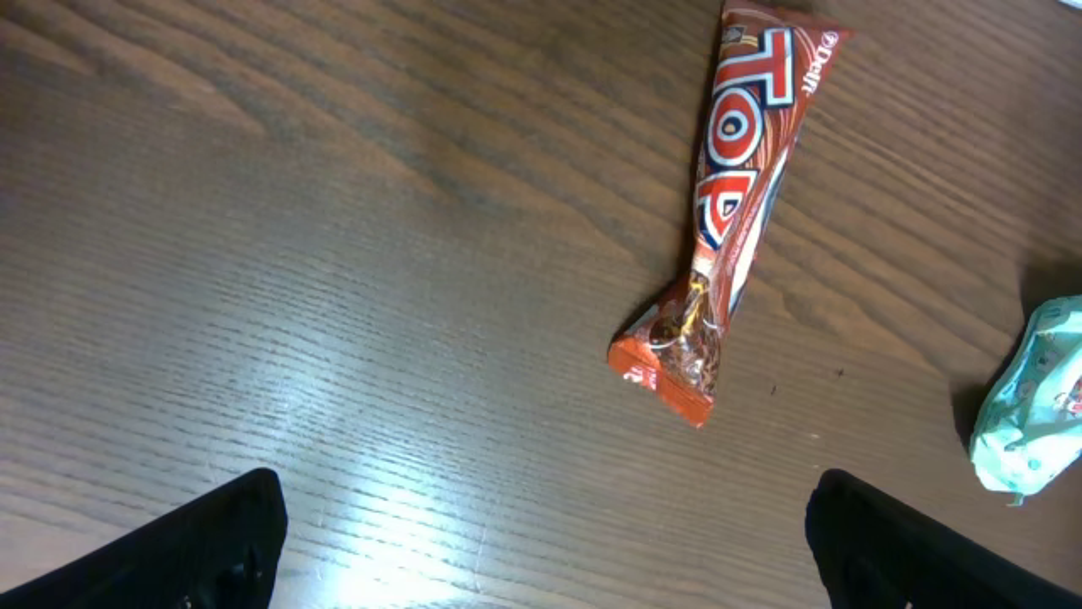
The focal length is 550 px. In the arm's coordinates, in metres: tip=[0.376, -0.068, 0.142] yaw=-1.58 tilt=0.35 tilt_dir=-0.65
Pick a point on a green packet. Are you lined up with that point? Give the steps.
Green packet: at (1027, 433)
Where the gripper would land: (468, 322)
Gap right in the picture ≈ 0.290 m
Gap up in the picture ≈ -0.063 m
Picture right, in the arm's axes = (cos(yaw), sin(yaw)) = (cos(-1.58), sin(-1.58)) = (-0.009, -1.000)
Picture up, in the arm's axes = (-sin(yaw), cos(yaw)) = (1.000, -0.009)
Move = gap right × picture right + gap up × picture up = 0.290 × (-0.009, -1.000) + (-0.063) × (1.000, -0.009) = (-0.066, -0.289) m
Target = tip + move = (0.376, -0.068) + (-0.066, -0.289) = (0.310, -0.357) m
Distance to move = √((-0.066)² + (-0.289)²) = 0.296 m
Lined up (within 0.02 m)? 0.296 ≥ 0.02, so no
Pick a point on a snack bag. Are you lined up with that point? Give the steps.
Snack bag: at (780, 44)
Where the gripper would land: (468, 322)
Gap right in the picture ≈ 0.120 m
Gap up in the picture ≈ 0.115 m
Picture right, in the arm's axes = (cos(yaw), sin(yaw)) = (cos(-1.58), sin(-1.58)) = (-0.009, -1.000)
Picture up, in the arm's axes = (-sin(yaw), cos(yaw)) = (1.000, -0.009)
Move = gap right × picture right + gap up × picture up = 0.120 × (-0.009, -1.000) + 0.115 × (1.000, -0.009) = (0.114, -0.121) m
Target = tip + move = (0.376, -0.068) + (0.114, -0.121) = (0.490, -0.189) m
Distance to move = √(0.114² + (-0.121)²) = 0.166 m
Lined up (within 0.02 m)? 0.166 ≥ 0.02, so no
